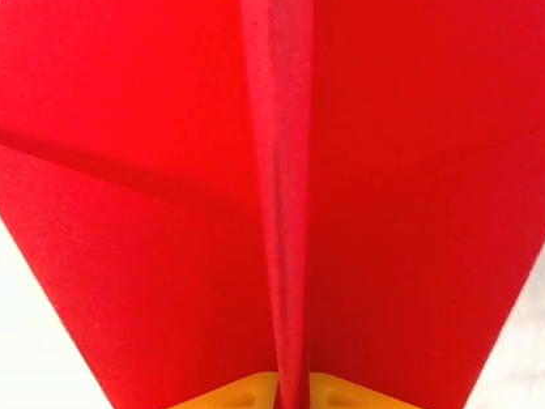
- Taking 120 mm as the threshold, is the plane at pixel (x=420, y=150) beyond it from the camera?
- no
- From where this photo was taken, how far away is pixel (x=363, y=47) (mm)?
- 80 mm
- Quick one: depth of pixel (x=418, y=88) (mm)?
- 81 mm
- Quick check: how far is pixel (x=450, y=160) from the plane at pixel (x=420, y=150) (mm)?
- 5 mm
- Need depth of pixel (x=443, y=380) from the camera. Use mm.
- 91 mm
